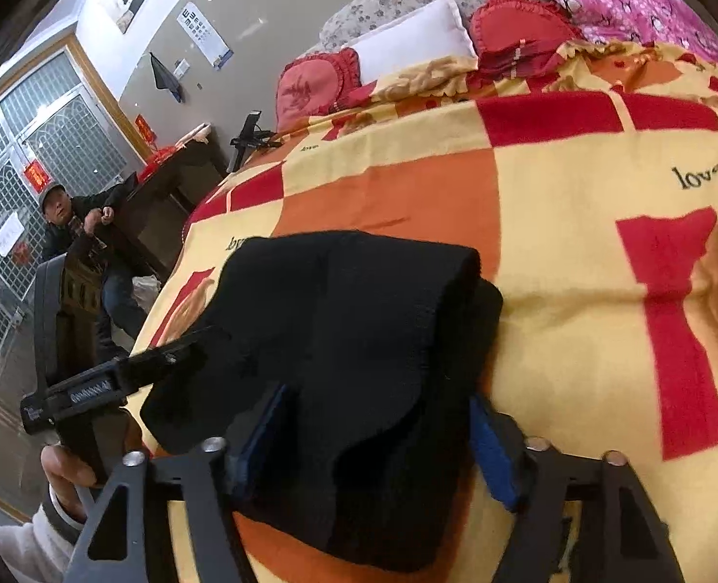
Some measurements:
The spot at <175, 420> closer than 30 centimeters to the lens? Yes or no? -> yes
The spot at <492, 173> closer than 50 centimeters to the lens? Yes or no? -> yes
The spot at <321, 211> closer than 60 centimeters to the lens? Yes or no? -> yes
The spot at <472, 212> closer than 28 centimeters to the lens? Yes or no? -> yes
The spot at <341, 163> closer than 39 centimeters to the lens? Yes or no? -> yes
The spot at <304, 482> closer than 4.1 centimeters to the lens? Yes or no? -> no
